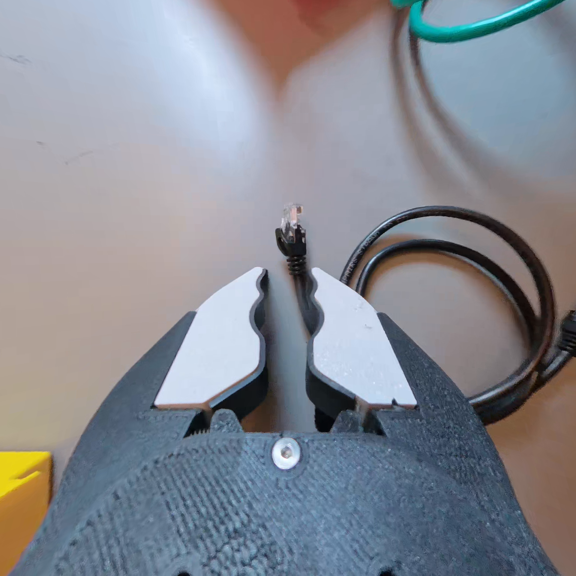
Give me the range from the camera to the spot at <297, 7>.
That's 15.3 cm.

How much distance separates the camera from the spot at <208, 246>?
It's roughly 14.7 cm from the lens.

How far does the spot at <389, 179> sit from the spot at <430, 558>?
Approximately 16.4 cm.

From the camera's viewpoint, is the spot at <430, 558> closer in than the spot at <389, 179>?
yep

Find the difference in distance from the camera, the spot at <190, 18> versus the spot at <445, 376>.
Looks like 8.0 cm.

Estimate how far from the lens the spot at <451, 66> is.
Close to 15.5 cm.

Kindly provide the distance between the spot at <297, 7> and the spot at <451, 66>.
I get 10.5 cm.

